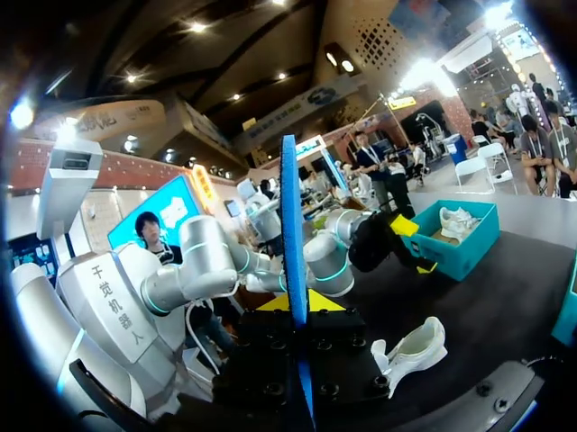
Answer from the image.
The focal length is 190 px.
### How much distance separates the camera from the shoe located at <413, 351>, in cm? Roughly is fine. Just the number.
29

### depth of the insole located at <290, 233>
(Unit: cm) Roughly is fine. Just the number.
8

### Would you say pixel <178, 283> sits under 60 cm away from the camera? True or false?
true

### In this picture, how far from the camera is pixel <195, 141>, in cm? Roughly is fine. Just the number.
438

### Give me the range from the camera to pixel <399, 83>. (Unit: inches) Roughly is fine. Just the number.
169

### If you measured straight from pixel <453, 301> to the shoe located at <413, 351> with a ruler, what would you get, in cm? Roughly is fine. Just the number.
24

